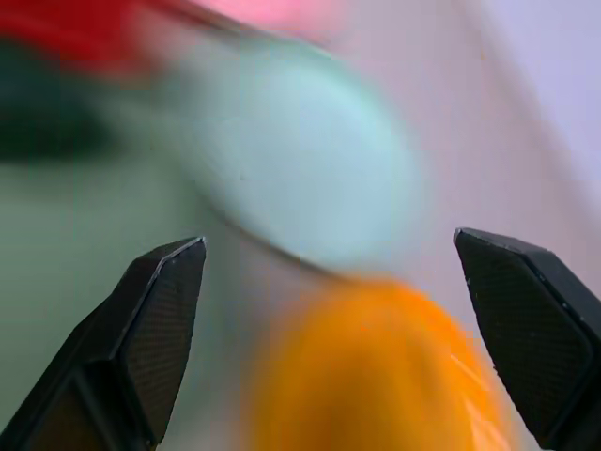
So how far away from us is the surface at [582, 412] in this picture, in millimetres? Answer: 62mm or so.
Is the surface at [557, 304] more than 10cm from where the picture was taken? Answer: No
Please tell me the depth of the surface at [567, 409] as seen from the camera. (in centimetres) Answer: That's 6.3cm.
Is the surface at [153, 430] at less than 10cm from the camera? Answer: Yes
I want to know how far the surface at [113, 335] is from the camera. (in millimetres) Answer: It's 60mm away.
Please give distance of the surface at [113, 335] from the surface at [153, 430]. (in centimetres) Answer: Roughly 2.1cm.
